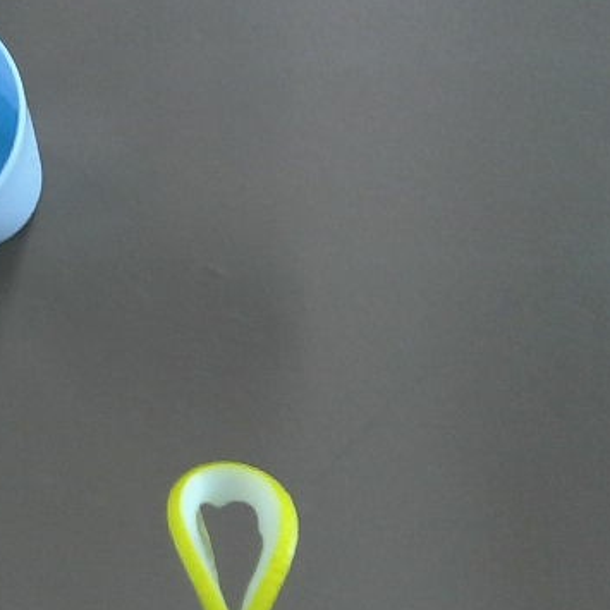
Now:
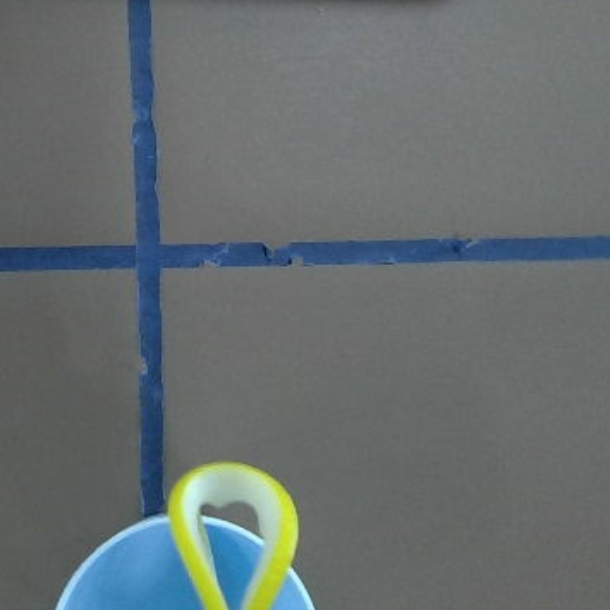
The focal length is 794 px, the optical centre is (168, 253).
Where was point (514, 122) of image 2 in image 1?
out of view
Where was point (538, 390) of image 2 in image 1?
[335, 22]
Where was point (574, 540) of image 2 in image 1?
[356, 154]
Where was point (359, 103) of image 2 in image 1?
out of view
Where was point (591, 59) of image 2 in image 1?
out of view
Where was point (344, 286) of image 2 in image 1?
out of view
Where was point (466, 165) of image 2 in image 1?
out of view
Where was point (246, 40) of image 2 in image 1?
out of view
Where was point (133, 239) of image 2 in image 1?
out of view
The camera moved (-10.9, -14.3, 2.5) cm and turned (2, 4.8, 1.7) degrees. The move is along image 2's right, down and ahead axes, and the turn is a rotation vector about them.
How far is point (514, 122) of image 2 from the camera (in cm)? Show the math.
Same point in image 1: out of view, so can't triangulate
Depth ≈ 33.9 cm
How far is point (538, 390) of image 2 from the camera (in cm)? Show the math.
Same point in image 1: (335, 22)
Lens distortion: small
Without the rotation = (335, 22) rotated by (-2, -4.8, -1.7) degrees = (259, 51)
Parallax in y = 51 − 390 = -339 px
Pixels from centre = 51 − 253 = -202 px
Depth = (focal length × move down − pixels from centre × move ahead) ÷ parallax = (794 × (-14.3) − (-202) × 2.5) ÷ (-339) = (-11354.2 − (-505)) ÷ (-339) = -10849.2 ÷ (-339) = 32.0 cm
